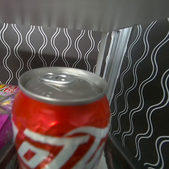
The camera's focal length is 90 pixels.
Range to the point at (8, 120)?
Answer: 9 centimetres
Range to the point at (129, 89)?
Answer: 32 centimetres
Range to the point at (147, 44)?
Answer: 27 centimetres
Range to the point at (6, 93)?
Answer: 13 centimetres
